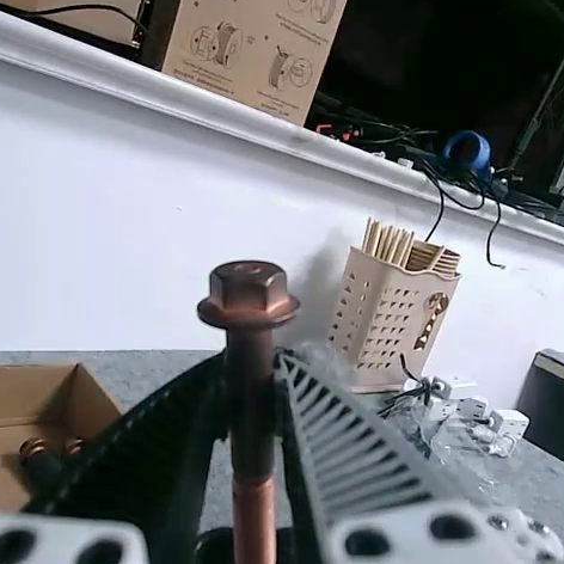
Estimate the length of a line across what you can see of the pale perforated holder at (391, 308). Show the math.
Actual size ≈ 15.5 cm
Opposite edges: (370, 392), (403, 269)
Size in pixels = √((403 − 370)² + (392 − 269)²) = 127 px
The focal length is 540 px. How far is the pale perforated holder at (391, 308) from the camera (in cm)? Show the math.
Depth = focal length × actual size ÷ size in pixels = 540 × 15.5 ÷ 127 = 65.9 cm
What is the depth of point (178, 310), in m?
0.575
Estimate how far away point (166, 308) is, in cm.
56.5
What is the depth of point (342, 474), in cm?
8.9
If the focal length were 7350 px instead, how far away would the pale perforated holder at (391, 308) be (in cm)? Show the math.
Depth = focal length × actual size ÷ size in pixels = 7350 × 15.5 ÷ 127 = 897.0 cm
